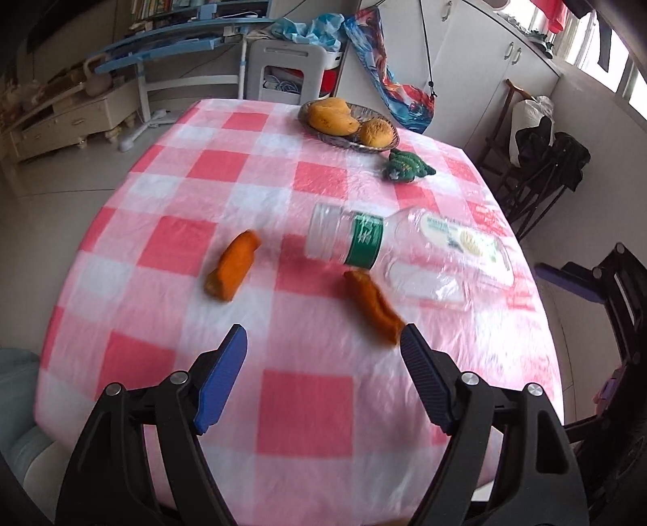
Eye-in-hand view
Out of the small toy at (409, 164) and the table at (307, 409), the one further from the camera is the small toy.
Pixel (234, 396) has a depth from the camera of 12.7 centimeters.
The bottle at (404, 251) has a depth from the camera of 15.8 centimeters.
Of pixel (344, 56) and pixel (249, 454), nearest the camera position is pixel (249, 454).
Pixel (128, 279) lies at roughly 14.9 centimeters from the camera.
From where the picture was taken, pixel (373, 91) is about 95.7 centimeters away.
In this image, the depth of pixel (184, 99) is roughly 110.2 centimeters.
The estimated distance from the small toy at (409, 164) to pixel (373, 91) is 98.5 centimeters.
